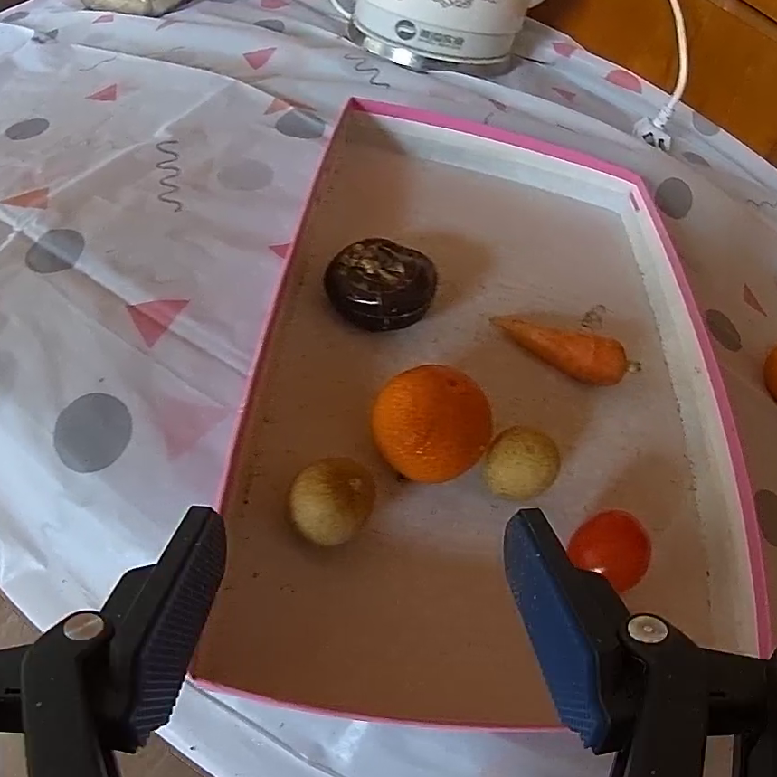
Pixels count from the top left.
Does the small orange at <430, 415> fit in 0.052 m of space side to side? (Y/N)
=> Y.
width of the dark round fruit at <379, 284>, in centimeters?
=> Approx. 4.3 cm.
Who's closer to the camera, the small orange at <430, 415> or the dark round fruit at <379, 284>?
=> The small orange.
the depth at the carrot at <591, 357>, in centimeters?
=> Approx. 21.8 cm.
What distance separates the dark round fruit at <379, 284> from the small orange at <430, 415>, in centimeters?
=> Approx. 6.6 cm.
